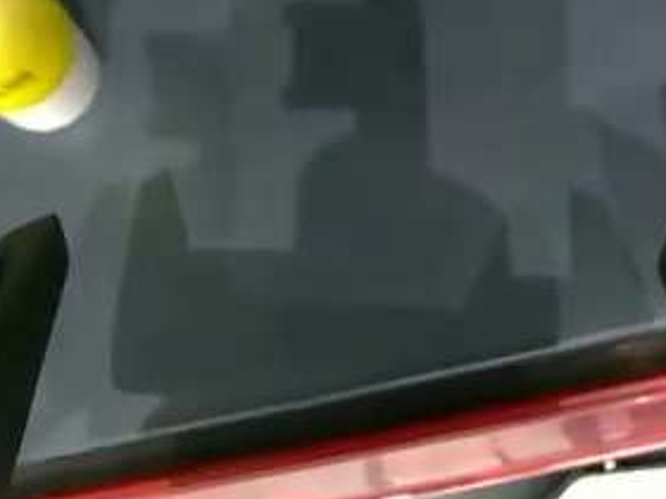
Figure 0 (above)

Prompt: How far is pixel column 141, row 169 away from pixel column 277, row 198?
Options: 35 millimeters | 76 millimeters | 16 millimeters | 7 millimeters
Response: 35 millimeters

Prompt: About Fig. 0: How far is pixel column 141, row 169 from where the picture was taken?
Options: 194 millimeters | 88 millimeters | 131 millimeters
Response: 194 millimeters

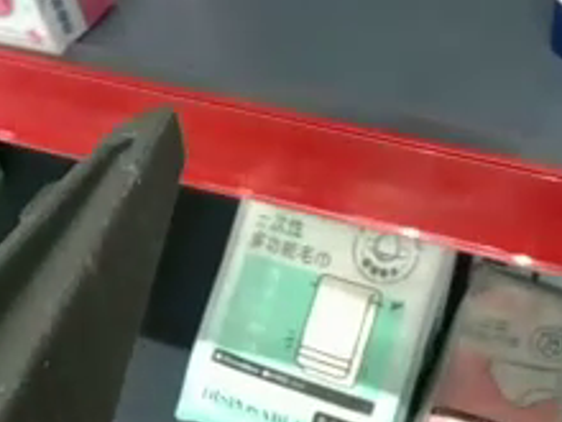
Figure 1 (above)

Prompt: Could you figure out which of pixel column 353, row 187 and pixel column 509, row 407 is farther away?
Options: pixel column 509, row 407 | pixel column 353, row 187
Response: pixel column 509, row 407

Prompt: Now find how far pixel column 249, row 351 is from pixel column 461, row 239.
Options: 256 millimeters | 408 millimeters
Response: 408 millimeters

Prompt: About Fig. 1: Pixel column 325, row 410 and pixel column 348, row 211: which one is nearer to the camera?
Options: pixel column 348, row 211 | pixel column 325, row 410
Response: pixel column 348, row 211

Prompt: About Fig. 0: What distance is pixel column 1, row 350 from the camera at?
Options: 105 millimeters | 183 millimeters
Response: 105 millimeters

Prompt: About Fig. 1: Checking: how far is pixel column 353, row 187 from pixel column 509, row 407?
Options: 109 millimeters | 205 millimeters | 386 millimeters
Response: 386 millimeters

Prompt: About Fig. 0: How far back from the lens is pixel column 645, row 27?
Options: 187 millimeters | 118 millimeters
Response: 187 millimeters

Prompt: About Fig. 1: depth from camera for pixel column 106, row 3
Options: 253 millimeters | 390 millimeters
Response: 390 millimeters

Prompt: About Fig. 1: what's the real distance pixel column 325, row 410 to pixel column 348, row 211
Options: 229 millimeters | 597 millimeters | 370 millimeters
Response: 370 millimeters

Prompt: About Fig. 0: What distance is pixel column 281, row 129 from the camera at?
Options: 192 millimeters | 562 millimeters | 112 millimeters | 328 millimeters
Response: 192 millimeters

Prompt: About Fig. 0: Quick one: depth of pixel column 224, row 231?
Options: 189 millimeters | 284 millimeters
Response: 189 millimeters

